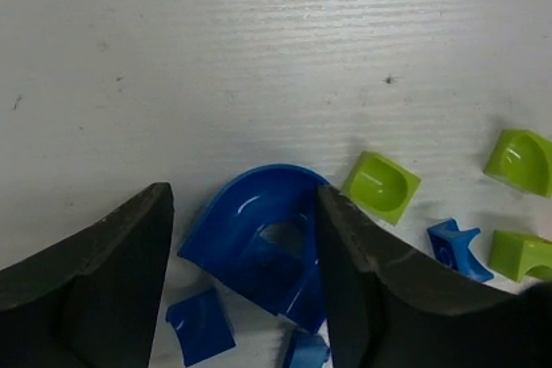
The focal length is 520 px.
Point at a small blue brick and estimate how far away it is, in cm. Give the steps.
Location: (197, 318)
Edge pixels: (189, 299), (212, 356)
Span in pixels = √((212 - 189)² + (356 - 299)²) = 61 px
Actual span ≈ 1.7 cm
Distance from the camera = focal length × actual span / span in pixels = 520 × 1.7 / 61 = 14.5 cm
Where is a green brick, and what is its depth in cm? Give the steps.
Location: (526, 161)
Edge pixels: (515, 188), (539, 136)
Span in pixels = √((539 - 515)² + (188 - 136)²) = 57 px
Actual span ≈ 1.7 cm
Distance from the camera = focal length × actual span / span in pixels = 520 × 1.7 / 57 = 15.5 cm
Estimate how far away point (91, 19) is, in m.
0.150
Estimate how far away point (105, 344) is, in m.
0.088
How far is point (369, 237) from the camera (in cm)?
10.2
